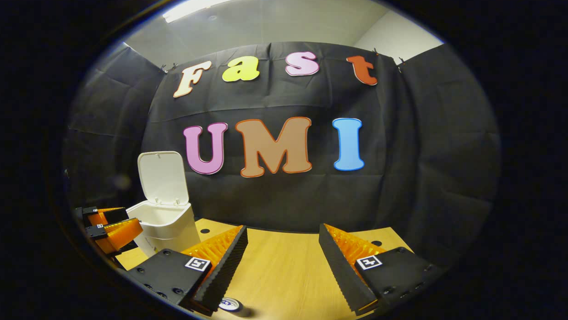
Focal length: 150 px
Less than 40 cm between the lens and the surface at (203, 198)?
no

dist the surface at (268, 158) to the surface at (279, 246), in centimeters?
46.3 cm

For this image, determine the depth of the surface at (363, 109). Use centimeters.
67.9 cm

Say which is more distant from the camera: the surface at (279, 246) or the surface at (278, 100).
the surface at (278, 100)

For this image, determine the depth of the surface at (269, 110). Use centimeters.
73.7 cm

